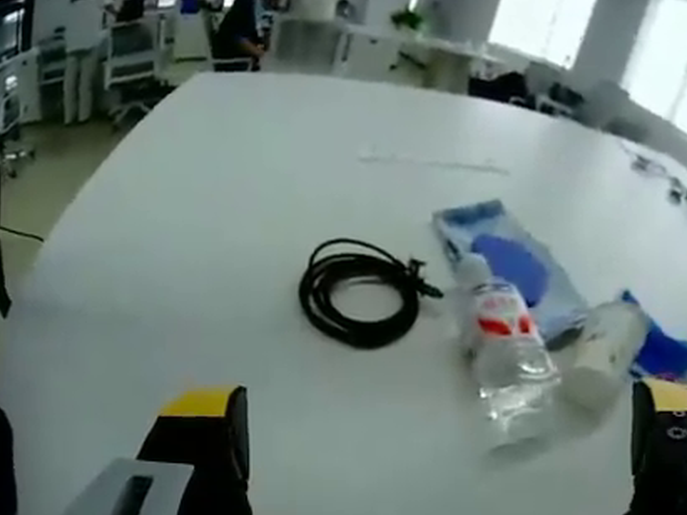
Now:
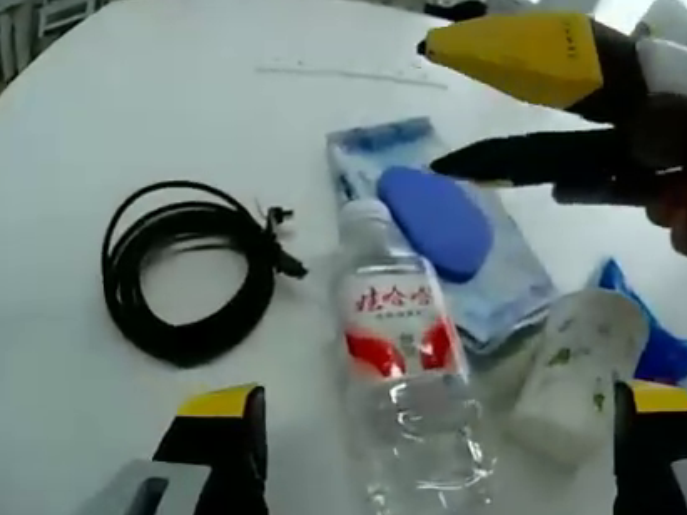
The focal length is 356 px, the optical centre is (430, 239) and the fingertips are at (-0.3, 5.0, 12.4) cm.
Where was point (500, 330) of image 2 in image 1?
[555, 330]
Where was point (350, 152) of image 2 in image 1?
[450, 226]
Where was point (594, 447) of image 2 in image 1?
[613, 399]
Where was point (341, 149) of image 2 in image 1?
[444, 223]
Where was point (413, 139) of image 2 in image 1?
[492, 216]
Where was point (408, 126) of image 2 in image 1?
[487, 206]
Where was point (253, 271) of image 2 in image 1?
[405, 294]
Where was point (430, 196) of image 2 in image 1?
[507, 254]
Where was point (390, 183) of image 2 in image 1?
[480, 245]
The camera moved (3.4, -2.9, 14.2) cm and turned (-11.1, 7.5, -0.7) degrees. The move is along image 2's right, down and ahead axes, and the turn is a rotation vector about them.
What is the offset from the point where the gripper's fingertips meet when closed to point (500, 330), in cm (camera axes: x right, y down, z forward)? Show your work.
Match in image 1: (555, 330)
Lens distortion: too large to triangulate
Estimated depth ~ 19.9 cm
Right of the camera ~ 4.0 cm
Down from the camera ~ 5.3 cm
Offset = (right, down, depth) - fingertips = (4.0, 5.3, 19.9) - (-0.3, 5.0, 12.4) = (4.3, 0.3, 7.5) cm
Between the fingers? no
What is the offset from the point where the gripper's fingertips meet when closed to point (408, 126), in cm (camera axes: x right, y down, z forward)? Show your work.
Match in image 1: (487, 206)
Lens distortion: small
With the camera's turn undone = (487, 206) rotated by (11.1, -7.5, 0.7) degrees = (442, 135)
Parallax in x = 442 - 408 = 34 px
Pixels from centre = 442 - 430 = 12 px
Depth = (focal length * move right - pixels from centre * move ahead) / parallax = (356 * 3.4 - 12 * 14.2) / 34 = (1210.4 - 170.4) / 34 = 1040 / 34 = 30.6 cm
Right of the camera ~ -2.0 cm
Down from the camera ~ -10.1 cm
Offset = (right, down, depth) - fingertips = (-2.0, -10.1, 30.6) - (-0.3, 5.0, 12.4) = (-1.7, -15.1, 18.2) cm
Between the fingers? no
